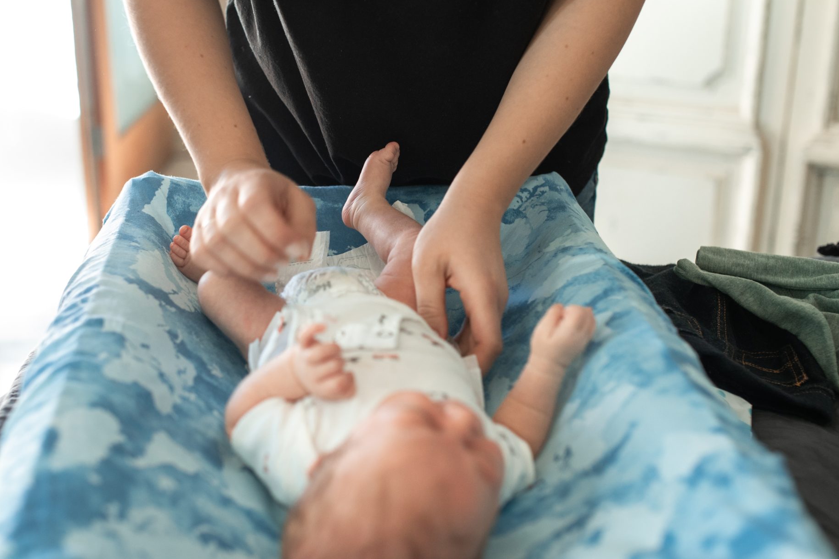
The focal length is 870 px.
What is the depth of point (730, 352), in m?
0.973
